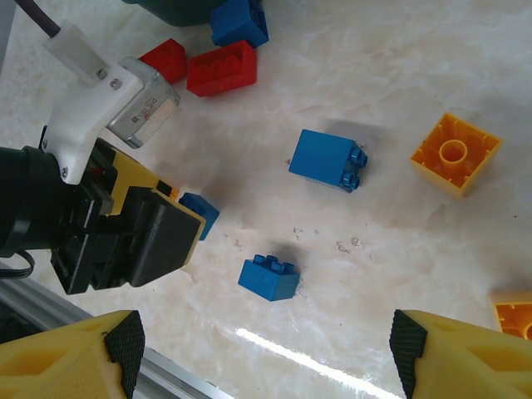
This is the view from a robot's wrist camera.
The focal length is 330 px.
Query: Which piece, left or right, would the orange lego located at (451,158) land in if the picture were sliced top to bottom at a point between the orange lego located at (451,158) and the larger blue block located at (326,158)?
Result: right
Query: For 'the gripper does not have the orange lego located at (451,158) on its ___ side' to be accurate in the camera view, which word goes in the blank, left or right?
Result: left
